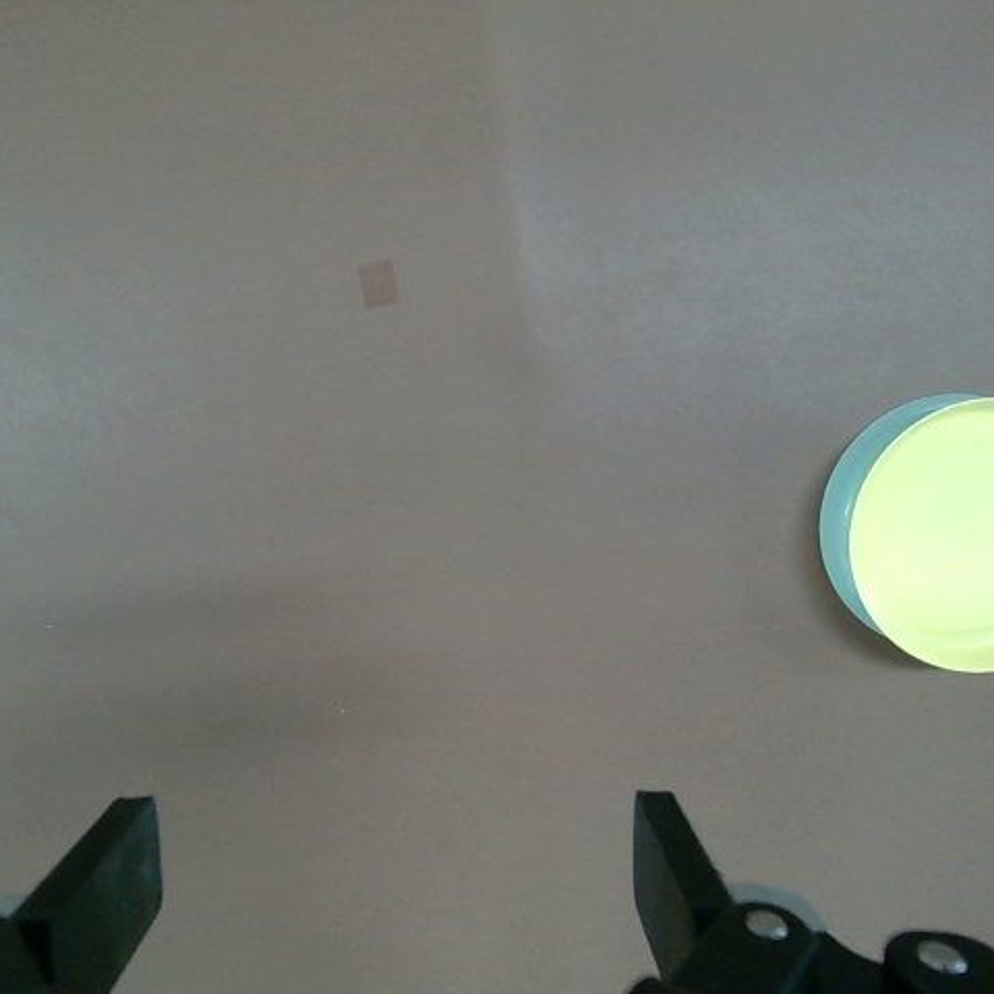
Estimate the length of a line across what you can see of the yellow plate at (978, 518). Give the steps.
True size ≈ 18.5 cm
Edges: (977, 400), (977, 671)
Size in pixels = 671 - 400 = 271 px
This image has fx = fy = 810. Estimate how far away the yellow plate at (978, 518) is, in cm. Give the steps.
Distance = focal length × true size / size in pixels = 810 × 18.5 / 271 = 55.3 cm
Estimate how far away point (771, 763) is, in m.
0.579
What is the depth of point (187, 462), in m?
0.562
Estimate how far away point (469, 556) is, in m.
0.566
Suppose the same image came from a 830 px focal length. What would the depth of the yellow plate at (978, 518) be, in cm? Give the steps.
Distance = focal length × true size / size in pixels = 830 × 18.5 / 271 = 56.7 cm
